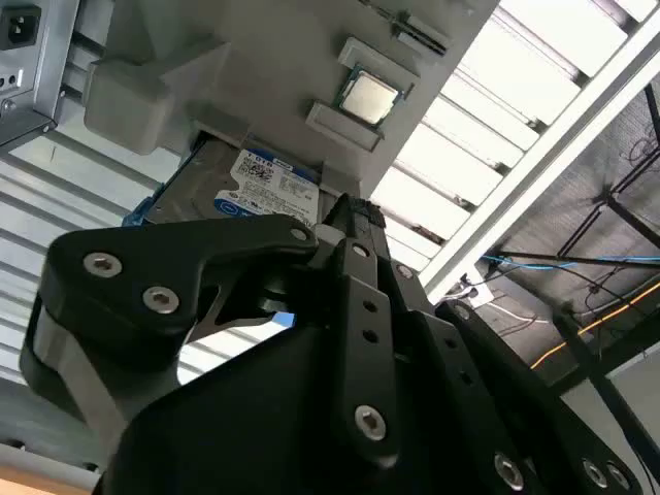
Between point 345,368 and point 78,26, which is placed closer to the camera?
point 345,368

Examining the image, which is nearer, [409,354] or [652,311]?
[409,354]

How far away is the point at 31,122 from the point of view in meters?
0.287

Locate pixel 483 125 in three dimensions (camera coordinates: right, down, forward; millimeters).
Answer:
(117, -91, 309)

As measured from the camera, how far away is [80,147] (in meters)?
0.324

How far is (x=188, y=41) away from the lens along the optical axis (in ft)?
0.898

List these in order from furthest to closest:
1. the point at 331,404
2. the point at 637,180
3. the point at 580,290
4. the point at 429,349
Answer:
the point at 580,290 → the point at 637,180 → the point at 429,349 → the point at 331,404

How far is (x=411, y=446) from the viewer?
0.072 m

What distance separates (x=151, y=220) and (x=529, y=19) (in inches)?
10.59

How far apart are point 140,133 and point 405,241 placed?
0.250m

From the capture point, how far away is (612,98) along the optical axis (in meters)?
0.295

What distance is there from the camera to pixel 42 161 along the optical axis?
0.331 meters

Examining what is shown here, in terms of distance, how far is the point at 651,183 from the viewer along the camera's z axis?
47.87 inches

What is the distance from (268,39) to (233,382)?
26.1 cm

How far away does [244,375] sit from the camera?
70 millimetres

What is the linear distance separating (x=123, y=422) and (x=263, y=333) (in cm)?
38.0

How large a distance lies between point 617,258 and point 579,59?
1339 mm

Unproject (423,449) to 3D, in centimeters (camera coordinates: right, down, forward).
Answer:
(1.7, 3.6, 7.2)

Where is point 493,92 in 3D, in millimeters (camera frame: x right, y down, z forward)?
(120, -112, 296)

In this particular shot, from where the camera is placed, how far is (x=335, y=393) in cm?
6.7

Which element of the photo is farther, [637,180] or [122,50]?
[637,180]

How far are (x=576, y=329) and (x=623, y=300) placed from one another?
0.180 meters

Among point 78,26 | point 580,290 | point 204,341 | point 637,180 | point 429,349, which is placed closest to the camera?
point 429,349
